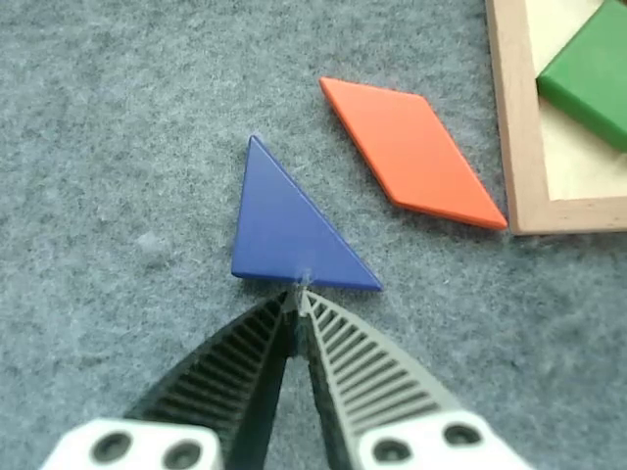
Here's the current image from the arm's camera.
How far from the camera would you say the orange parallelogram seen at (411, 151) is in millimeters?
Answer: 134 mm
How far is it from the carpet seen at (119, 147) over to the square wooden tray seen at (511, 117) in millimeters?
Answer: 130 mm
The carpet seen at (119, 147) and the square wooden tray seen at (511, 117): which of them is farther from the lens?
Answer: The carpet
